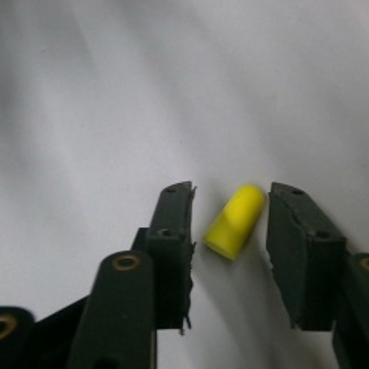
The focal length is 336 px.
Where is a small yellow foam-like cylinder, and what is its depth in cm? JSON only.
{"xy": [234, 222], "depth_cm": 10.4}
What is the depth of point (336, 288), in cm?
6.9
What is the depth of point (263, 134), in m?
0.12
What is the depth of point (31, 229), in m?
0.13
